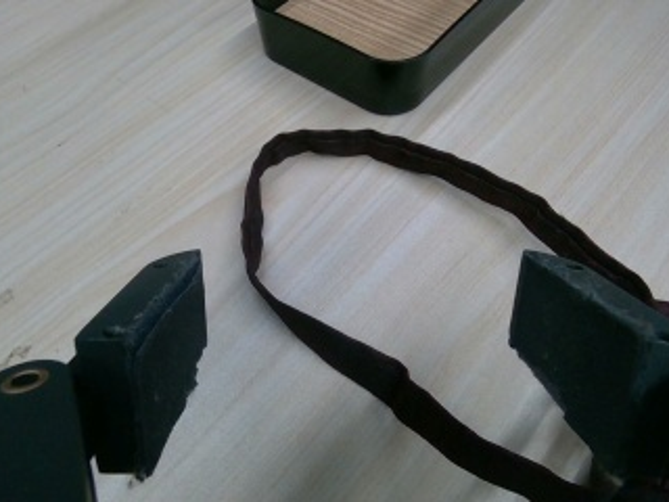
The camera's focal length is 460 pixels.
**delta depth the point at [632, 124] vs the point at [552, 369] (cm)? Number only.**
11.8

**delta depth the point at [626, 88] vs the point at [291, 231] (cm)? Number only.**
3.3

**How much distance separates the camera from the point at [548, 218] (cm)? Number only.**
17.9

**What's the range from the camera to the point at [312, 187] (cm)? Number only.**
19.5

**If you stretched a string from the point at [552, 369] straight to the point at [548, 218], how long would it be (cm)? Number only.**
10.5

